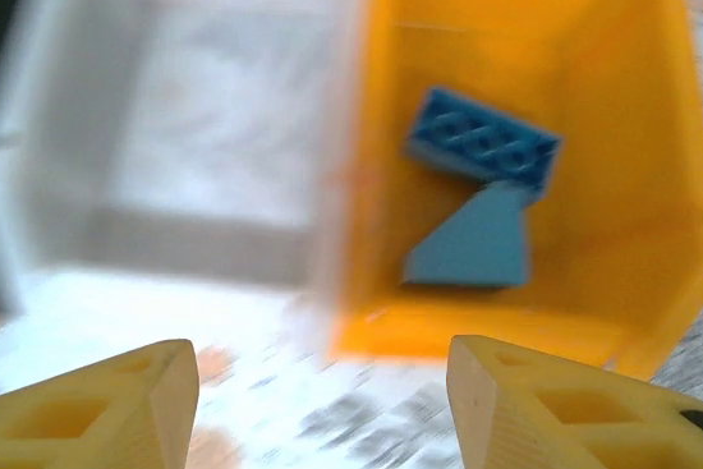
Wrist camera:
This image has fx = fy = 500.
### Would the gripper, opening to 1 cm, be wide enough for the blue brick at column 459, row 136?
No.

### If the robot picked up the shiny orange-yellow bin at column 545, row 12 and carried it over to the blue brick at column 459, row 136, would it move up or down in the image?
Down.

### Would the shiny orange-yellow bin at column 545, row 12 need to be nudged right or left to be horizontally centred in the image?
Left.

